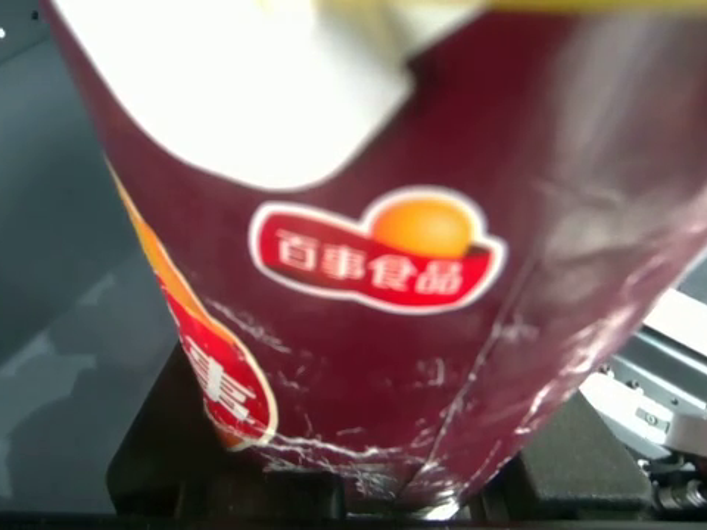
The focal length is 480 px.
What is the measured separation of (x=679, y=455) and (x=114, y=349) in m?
0.43

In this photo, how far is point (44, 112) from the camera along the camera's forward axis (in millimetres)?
270

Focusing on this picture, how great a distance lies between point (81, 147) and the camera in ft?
0.88

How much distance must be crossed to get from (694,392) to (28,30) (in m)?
0.59

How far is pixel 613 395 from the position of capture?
44.2 cm

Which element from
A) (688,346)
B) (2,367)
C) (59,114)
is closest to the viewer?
(2,367)

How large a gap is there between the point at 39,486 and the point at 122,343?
0.07 m

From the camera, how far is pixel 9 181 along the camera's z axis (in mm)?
246

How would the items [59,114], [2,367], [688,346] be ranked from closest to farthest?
[2,367], [59,114], [688,346]

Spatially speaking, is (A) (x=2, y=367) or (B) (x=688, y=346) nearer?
(A) (x=2, y=367)

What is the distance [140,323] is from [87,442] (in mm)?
59

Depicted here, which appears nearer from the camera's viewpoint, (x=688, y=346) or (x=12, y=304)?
(x=12, y=304)

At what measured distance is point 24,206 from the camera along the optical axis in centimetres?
24.2

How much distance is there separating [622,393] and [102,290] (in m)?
0.43

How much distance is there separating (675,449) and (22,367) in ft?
1.54

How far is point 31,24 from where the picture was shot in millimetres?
283

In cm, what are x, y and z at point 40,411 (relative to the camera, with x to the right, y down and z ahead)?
(-14.0, 6.6, 20.1)

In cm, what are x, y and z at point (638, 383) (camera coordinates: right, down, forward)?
(25.5, 10.7, 45.3)

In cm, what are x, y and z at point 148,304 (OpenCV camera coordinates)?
(-10.4, 2.0, 23.3)

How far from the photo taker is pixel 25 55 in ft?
0.93

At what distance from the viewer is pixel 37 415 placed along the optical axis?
0.656 ft

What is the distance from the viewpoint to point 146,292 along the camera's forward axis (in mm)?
236
